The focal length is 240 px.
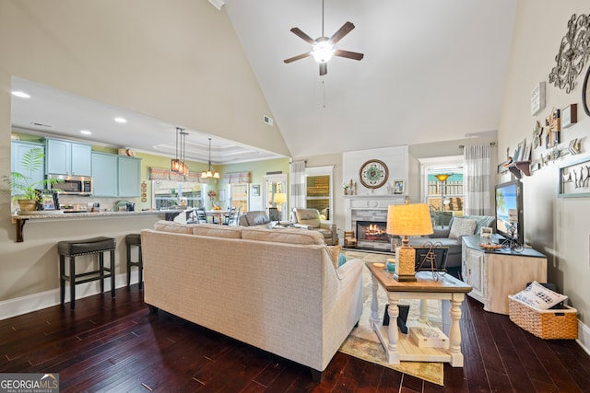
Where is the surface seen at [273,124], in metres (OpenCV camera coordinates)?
(-0.58, -1.92, 6.43)

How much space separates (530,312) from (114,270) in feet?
15.7

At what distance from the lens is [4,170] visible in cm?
244

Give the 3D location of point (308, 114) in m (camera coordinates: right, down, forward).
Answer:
(0.33, -2.05, 6.01)

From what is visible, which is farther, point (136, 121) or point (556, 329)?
point (136, 121)

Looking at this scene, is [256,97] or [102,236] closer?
[102,236]

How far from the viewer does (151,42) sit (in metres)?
3.51

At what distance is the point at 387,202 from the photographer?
5973 millimetres

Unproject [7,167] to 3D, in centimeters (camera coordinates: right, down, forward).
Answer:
(-294, -30, 246)

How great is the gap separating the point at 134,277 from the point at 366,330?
136 inches

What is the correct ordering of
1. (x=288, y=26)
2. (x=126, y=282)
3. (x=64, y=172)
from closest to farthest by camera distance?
(x=126, y=282) → (x=288, y=26) → (x=64, y=172)

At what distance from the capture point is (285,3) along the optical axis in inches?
155

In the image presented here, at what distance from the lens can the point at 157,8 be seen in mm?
3471

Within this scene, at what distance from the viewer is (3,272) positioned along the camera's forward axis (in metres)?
2.53

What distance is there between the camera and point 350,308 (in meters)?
2.13

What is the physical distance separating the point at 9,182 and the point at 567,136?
5.58 metres

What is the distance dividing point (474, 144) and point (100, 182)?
8.75 m

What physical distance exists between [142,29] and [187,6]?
34.9 inches

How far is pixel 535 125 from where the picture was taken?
3.05 m

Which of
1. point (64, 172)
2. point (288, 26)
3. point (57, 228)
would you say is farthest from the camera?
point (64, 172)

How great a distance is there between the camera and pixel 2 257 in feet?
8.30

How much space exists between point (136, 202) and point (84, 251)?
4693mm

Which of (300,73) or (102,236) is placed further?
(300,73)
